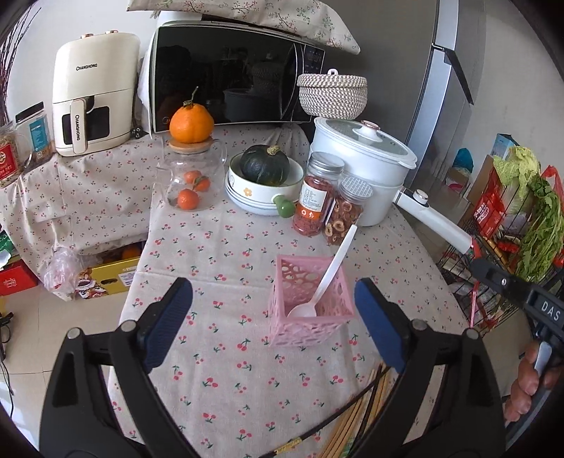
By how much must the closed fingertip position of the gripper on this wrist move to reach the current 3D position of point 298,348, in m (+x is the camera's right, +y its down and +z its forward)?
(0.034, 0.126, 0.109)

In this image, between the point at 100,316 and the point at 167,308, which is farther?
the point at 100,316

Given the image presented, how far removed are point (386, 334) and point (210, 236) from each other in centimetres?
32.5

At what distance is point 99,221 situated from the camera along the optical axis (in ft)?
1.362

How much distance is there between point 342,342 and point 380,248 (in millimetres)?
229

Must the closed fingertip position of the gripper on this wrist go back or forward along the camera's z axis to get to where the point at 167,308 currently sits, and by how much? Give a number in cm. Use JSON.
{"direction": "back", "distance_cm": 5.1}

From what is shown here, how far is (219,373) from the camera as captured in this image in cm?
19.9

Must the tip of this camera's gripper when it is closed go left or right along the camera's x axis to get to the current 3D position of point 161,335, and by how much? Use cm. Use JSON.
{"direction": "left", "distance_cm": 4.4}

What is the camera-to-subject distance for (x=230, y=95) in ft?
1.453

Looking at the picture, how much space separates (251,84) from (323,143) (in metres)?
0.246

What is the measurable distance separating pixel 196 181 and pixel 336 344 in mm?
367

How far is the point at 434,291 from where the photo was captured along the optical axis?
32.6cm

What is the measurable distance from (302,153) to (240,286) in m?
0.534

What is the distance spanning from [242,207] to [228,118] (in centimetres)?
24.1

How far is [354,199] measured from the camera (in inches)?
12.83

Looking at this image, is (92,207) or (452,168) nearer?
(92,207)

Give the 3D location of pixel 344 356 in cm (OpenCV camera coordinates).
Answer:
(9.4, 17.6, 23.3)

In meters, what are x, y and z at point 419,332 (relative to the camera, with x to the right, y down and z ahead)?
(0.057, 0.043, 0.061)

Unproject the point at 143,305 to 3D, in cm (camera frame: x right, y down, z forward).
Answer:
(-17.4, 11.4, 23.9)

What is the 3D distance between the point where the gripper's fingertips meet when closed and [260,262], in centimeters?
20.9

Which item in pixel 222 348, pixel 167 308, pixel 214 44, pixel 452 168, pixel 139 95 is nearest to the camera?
pixel 167 308

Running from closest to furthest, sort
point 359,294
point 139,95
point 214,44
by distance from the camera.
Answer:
1. point 359,294
2. point 214,44
3. point 139,95

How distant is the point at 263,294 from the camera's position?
29.4cm

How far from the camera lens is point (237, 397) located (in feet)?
0.590

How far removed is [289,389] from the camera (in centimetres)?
19.4

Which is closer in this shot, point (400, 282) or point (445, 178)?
point (400, 282)

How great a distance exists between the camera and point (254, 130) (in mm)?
580
